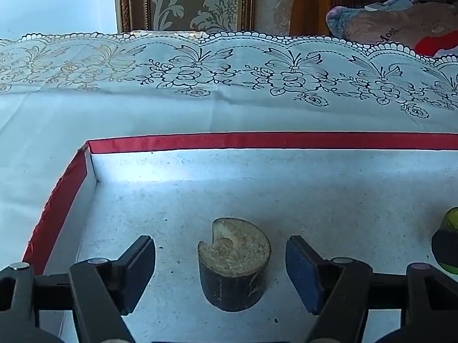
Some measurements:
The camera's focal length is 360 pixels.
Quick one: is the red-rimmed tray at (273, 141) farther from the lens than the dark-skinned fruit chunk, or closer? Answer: Farther
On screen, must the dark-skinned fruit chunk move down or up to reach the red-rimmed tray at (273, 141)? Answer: Up
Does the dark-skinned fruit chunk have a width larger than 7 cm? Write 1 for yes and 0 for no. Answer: 0
